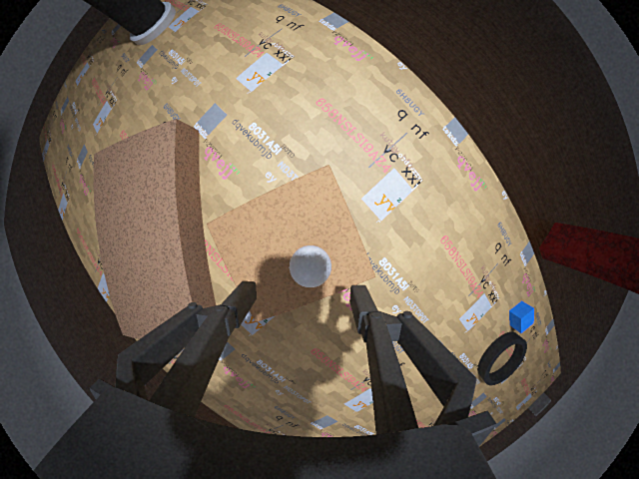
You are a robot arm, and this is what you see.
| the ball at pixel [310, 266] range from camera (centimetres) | 18.4 |
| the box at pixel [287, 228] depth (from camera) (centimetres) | 21.7 |
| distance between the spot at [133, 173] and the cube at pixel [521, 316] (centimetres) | 53.2 |
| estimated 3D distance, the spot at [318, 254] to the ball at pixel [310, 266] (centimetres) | 1.3 |
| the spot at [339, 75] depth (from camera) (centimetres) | 21.3 |
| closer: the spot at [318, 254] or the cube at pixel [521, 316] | spot at [318, 254] |
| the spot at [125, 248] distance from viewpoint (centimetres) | 20.0 |
